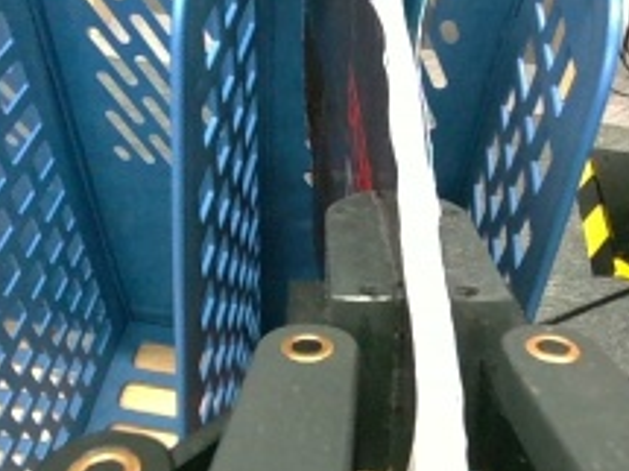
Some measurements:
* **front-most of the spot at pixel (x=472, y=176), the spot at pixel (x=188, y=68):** The spot at pixel (x=188, y=68)
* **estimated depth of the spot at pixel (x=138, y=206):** 294 millimeters
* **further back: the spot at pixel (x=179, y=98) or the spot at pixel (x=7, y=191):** The spot at pixel (x=7, y=191)
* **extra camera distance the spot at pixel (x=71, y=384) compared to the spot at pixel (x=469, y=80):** 91 millimeters
